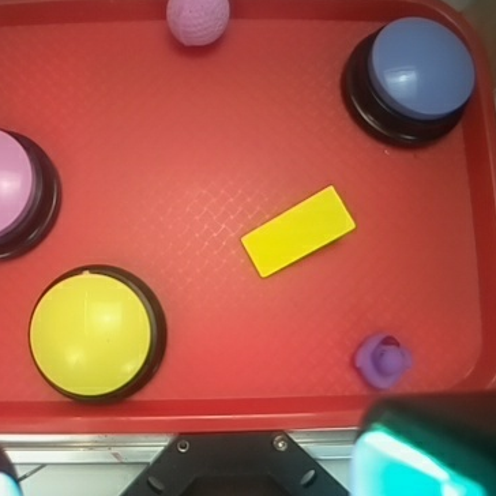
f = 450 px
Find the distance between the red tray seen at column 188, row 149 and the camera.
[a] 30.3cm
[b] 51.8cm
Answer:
[a] 30.3cm
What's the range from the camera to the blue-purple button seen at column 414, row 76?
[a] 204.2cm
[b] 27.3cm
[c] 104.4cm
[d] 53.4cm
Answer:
[b] 27.3cm
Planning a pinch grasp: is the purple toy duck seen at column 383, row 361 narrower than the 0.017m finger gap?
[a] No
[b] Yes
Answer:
[a] No
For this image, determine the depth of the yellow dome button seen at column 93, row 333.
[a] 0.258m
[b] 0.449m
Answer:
[a] 0.258m
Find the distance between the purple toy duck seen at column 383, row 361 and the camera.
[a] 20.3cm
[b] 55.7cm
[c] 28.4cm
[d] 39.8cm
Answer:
[c] 28.4cm
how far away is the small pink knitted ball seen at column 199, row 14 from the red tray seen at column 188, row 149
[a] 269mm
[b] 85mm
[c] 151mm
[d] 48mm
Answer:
[b] 85mm
